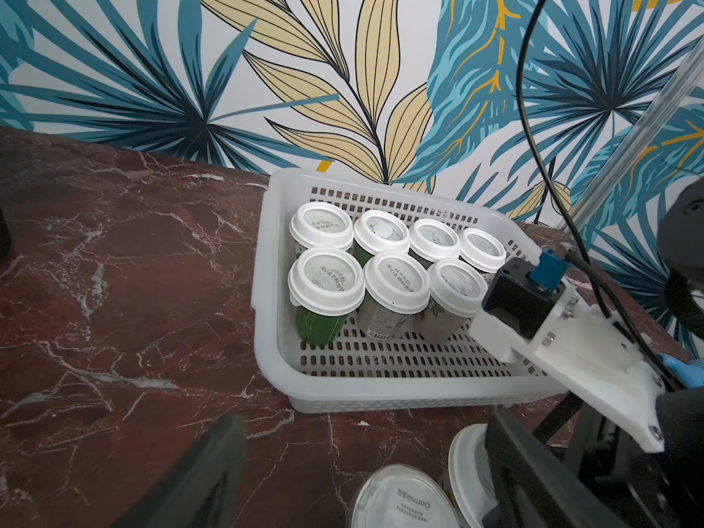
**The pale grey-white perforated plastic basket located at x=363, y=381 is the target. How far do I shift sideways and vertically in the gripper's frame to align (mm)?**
1 left, 72 down

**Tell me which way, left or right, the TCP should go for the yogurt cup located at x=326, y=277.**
left

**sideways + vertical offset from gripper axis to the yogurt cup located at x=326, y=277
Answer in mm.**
36 left, 67 down

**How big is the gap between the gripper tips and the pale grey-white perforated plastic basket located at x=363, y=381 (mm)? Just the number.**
107

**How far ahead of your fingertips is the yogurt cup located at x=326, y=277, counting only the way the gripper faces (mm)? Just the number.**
189

